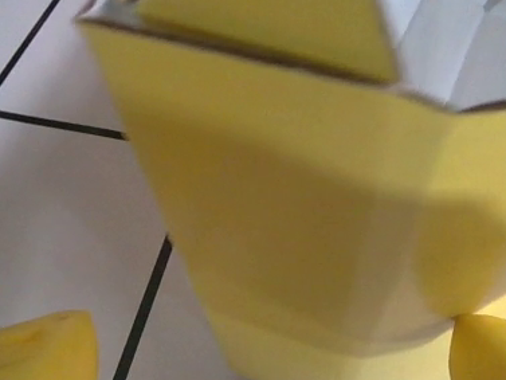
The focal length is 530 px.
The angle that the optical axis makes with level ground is 59 deg.
